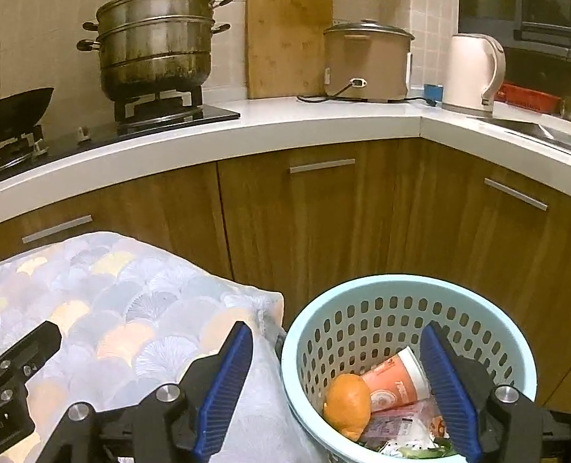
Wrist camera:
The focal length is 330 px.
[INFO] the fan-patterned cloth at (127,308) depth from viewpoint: 0.292 meters.
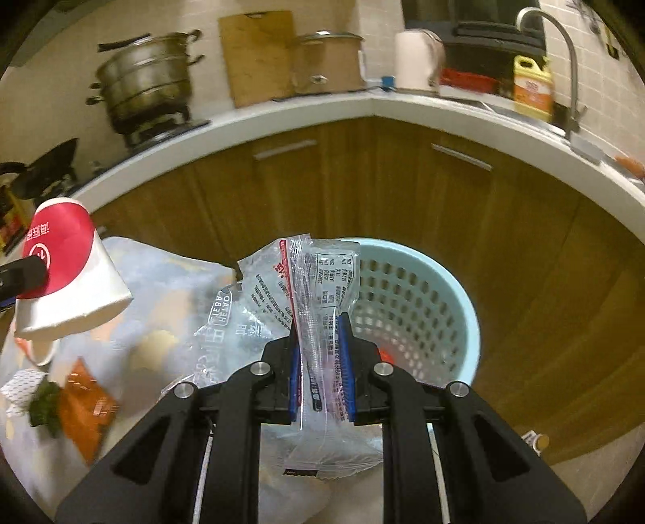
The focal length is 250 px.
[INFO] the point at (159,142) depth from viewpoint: 0.406 meters.
